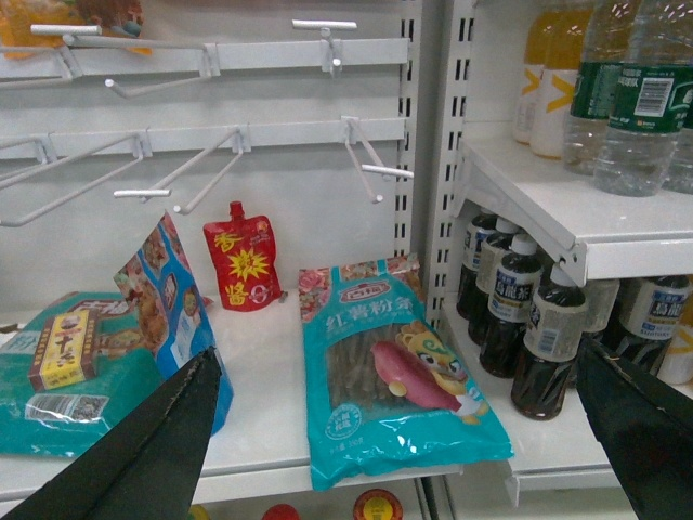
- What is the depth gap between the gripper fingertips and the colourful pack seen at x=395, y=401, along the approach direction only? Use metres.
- Looks like 0.257 m.
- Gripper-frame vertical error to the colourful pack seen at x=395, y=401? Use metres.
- Move 0.290 m down.
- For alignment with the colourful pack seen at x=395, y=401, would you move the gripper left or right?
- right
